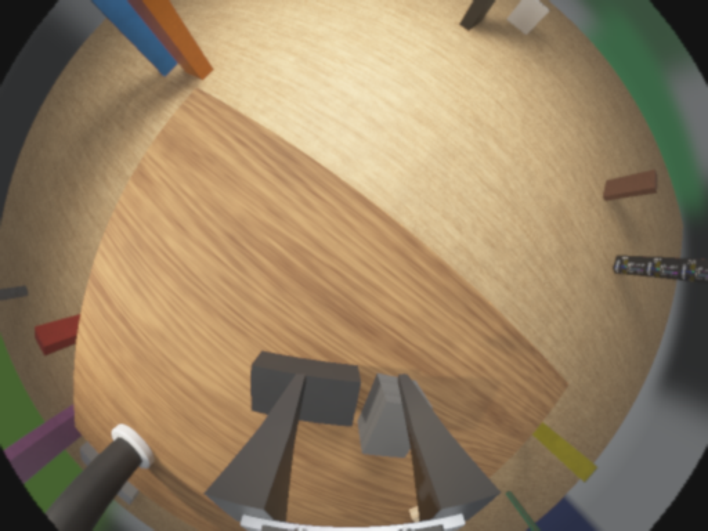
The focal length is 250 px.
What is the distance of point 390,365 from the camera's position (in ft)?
0.81

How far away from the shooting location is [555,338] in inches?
46.31

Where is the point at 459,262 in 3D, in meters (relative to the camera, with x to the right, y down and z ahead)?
(0.501, -0.016, 1.095)

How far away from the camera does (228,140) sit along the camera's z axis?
0.726 feet

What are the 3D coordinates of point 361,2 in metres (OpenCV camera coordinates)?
(0.051, -1.775, 0.975)

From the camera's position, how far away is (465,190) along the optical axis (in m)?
1.08

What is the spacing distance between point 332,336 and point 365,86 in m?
1.25

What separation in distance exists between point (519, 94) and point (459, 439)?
1.84 m

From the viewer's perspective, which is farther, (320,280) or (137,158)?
(137,158)

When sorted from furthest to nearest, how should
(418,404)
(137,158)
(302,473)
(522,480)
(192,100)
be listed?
(522,480) → (137,158) → (302,473) → (192,100) → (418,404)

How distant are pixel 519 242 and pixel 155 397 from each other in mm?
1496

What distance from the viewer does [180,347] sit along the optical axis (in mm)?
228

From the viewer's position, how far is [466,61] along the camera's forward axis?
1.05 m

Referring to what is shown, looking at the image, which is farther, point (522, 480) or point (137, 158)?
point (522, 480)

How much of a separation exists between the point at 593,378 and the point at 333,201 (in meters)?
2.58

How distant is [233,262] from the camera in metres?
0.23

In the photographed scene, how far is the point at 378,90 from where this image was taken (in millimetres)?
1025
